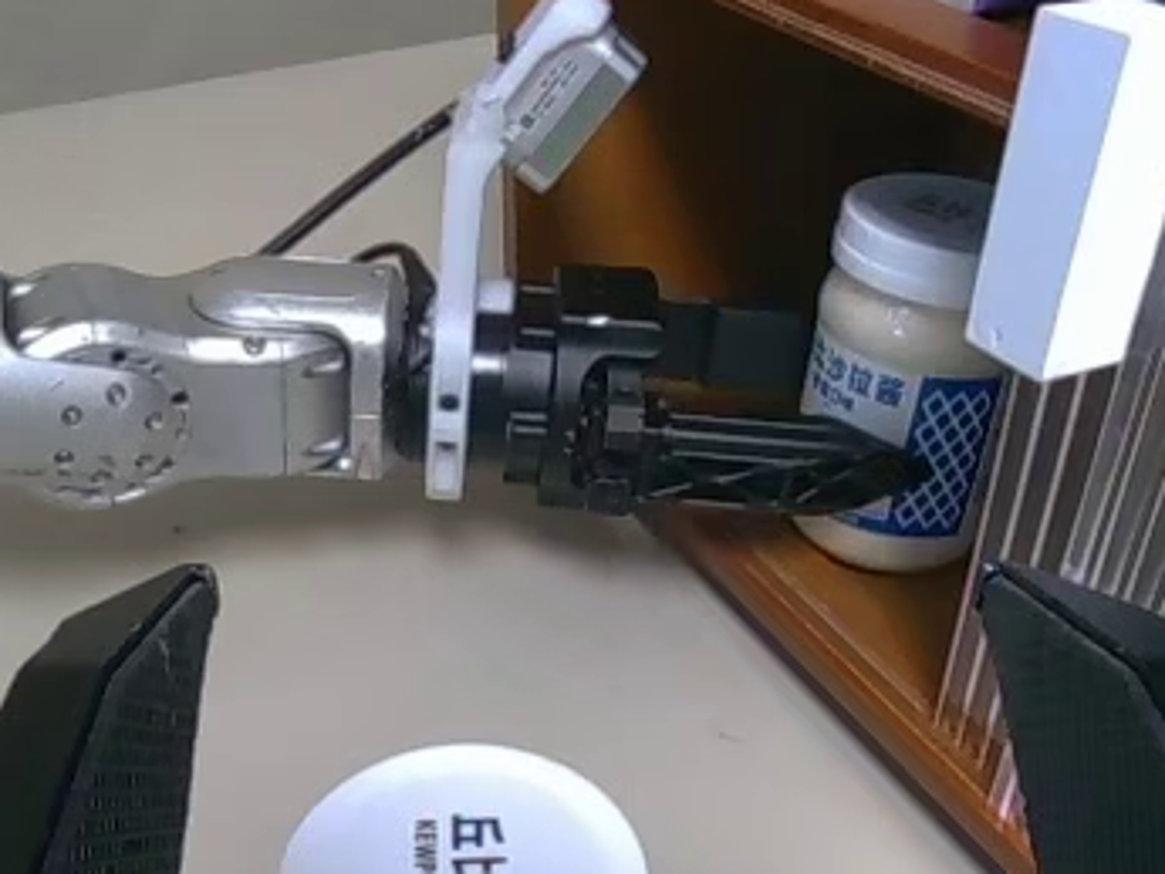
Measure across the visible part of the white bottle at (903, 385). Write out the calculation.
Real span: about 9.8 cm
Opposite edges: (894, 569), (914, 172)
Span in pixels = sqrt((914 - 894)^2 + (569 - 172)^2) = 398 px
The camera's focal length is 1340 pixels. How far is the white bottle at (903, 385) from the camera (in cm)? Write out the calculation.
Depth = focal length * real span / span in pixels = 1340 * 9.8 / 398 = 33.0 cm
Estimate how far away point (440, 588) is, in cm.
37.9
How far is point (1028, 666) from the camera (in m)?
0.102
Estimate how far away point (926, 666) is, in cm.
31.6
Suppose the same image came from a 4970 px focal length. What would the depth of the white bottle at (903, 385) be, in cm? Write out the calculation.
Depth = focal length * real span / span in pixels = 4970 * 9.8 / 398 = 122.4 cm
